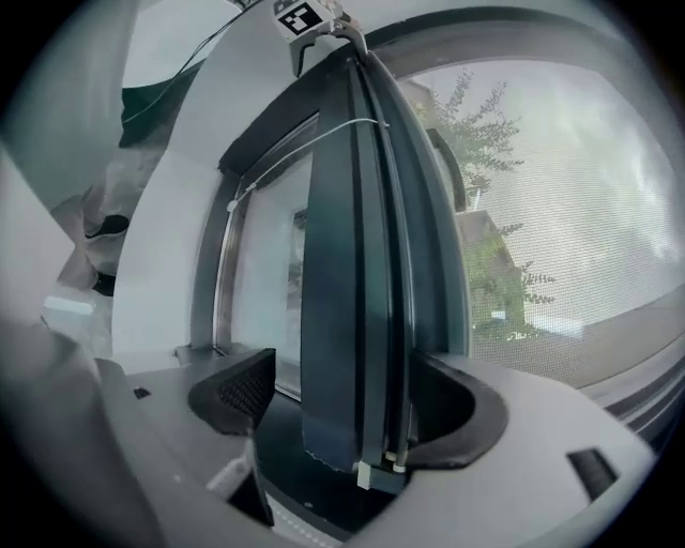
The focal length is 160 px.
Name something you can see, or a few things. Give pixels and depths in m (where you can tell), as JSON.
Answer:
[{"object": "bar", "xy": [343, 269], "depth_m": 0.132}, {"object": "mesh", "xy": [567, 247]}]

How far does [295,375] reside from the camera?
281 millimetres

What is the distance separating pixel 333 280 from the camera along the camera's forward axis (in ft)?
0.45

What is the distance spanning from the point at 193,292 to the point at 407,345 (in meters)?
0.67

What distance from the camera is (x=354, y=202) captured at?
136mm

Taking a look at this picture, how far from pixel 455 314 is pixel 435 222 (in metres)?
0.06

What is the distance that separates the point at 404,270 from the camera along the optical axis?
0.10m

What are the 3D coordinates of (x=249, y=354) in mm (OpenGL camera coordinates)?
(-43, -39, -66)

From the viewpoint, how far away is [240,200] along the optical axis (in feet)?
2.01

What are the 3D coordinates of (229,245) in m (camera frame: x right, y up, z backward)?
(-0.441, 0.105, -0.564)

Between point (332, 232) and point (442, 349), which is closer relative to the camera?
point (442, 349)

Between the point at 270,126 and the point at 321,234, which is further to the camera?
the point at 270,126

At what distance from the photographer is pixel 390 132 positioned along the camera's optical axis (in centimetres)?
12.5

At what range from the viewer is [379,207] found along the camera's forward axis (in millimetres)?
111

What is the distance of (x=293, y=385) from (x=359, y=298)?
26.3 centimetres

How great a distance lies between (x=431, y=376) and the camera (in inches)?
2.28

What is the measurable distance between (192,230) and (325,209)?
66.0cm

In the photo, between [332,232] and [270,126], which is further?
[270,126]
